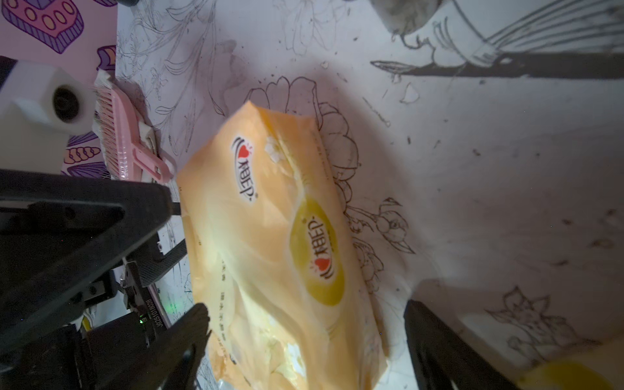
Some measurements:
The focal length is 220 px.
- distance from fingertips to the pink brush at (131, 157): 314 millimeters.
